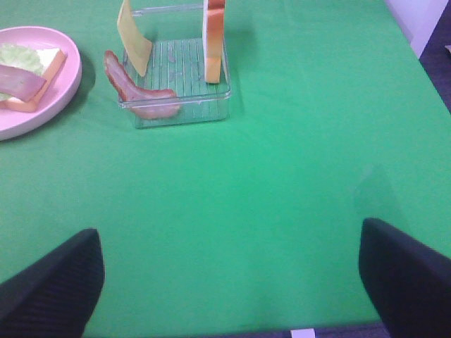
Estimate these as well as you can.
[request] Suppose someone nudged the bacon strip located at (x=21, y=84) farther from the gripper. In the camera's view, would it shift left or right?
[reply] Left
[request] Which thirds line could the bacon strip reach without crossing the centre of the frame: right or left?
[reply] Left
